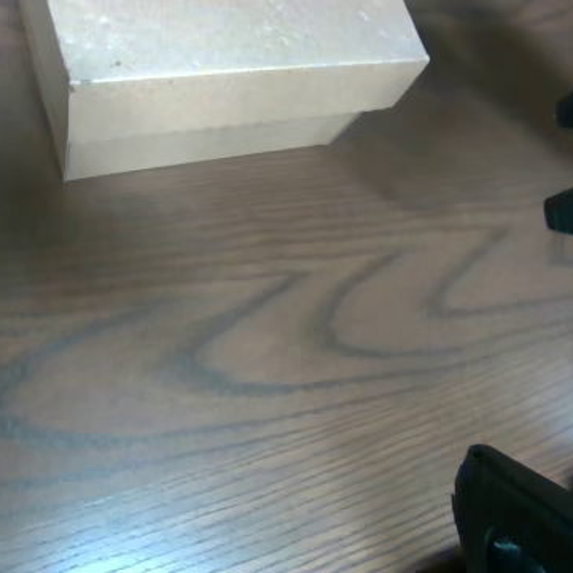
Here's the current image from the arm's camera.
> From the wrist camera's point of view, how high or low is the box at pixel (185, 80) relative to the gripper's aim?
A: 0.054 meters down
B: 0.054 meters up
B
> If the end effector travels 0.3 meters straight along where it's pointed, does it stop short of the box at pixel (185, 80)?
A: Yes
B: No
B
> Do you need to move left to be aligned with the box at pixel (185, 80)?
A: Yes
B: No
A
